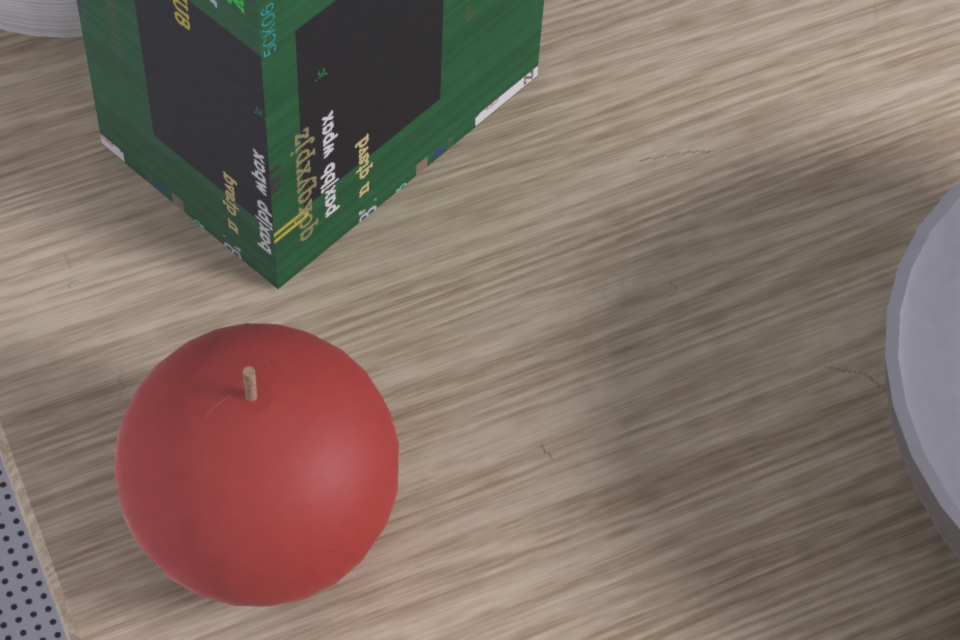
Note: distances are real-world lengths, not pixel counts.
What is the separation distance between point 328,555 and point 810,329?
150mm

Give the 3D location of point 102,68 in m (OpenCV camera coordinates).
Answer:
(-0.095, -0.063, 0.533)

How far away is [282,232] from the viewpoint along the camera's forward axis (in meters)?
0.524

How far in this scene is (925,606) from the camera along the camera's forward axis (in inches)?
19.70

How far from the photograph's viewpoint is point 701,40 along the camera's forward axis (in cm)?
59.4

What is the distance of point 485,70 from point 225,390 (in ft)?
0.459

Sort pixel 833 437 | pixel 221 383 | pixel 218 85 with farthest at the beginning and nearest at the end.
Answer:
pixel 833 437, pixel 218 85, pixel 221 383

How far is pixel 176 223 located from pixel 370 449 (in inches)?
4.64

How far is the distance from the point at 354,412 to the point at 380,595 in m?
0.056

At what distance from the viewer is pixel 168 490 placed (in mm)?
454

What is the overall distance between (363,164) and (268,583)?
0.405ft

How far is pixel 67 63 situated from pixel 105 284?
0.245 ft

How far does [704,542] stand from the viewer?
0.507 m

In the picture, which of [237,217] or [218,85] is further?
[237,217]

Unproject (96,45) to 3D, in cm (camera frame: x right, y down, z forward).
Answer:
(-9.5, -6.8, 52.7)

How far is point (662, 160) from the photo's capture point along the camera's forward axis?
571 mm

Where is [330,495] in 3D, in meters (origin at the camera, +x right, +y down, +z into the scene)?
(-0.032, 0.038, 0.455)

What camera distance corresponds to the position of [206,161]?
52.3 centimetres

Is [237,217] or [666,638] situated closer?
[666,638]

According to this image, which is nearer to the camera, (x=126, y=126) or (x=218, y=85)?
(x=218, y=85)

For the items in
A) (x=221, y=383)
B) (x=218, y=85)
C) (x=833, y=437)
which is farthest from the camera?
(x=833, y=437)

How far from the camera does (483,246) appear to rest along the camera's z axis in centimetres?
55.3

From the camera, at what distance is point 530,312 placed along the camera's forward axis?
542mm
